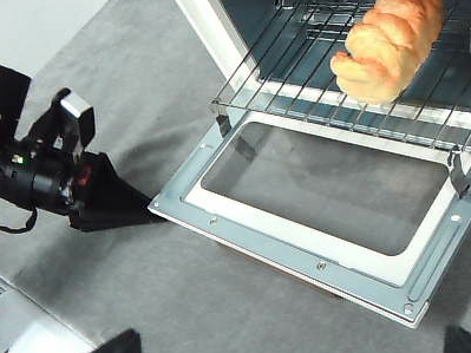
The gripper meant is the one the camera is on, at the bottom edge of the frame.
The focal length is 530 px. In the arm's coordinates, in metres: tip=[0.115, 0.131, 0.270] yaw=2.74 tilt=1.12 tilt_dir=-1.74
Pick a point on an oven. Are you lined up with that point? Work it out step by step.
Oven: at (357, 197)
Spot straight below the gripper: below the image
Gap right in the image ~ -0.050 m
Gap up in the image ~ 0.262 m
Image right, in the arm's axes = (cos(yaw), sin(yaw)) = (cos(2.74), sin(2.74)) = (-0.920, 0.391)
Image up, in the arm's axes = (-sin(yaw), cos(yaw)) = (-0.391, -0.920)
Move = gap right * image right + gap up * image up = -0.050 * (-0.920, 0.391) + 0.262 * (-0.391, -0.920) = (-0.056, -0.261) m
Target = tip + move = (0.115, 0.131) + (-0.056, -0.261) = (0.059, -0.130) m
Length of the move = sqrt((-0.056)**2 + (-0.261)**2) = 0.267 m
Lined up (within 0.02 m)? 0.267 >= 0.02, so no
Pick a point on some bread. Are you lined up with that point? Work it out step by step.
Bread: at (388, 46)
Spot straight below the gripper: below the image
Gap right in the image ~ 0.019 m
Gap up in the image ~ 0.284 m
Image right, in the arm's axes = (cos(yaw), sin(yaw)) = (cos(2.74), sin(2.74)) = (-0.920, 0.391)
Image up, in the arm's axes = (-sin(yaw), cos(yaw)) = (-0.391, -0.920)
Move = gap right * image right + gap up * image up = 0.019 * (-0.920, 0.391) + 0.284 * (-0.391, -0.920) = (-0.129, -0.254) m
Target = tip + move = (0.115, 0.131) + (-0.129, -0.254) = (-0.014, -0.123) m
Length of the move = sqrt((-0.129)**2 + (-0.254)**2) = 0.285 m
Lined up (within 0.02 m)? 0.285 >= 0.02, so no
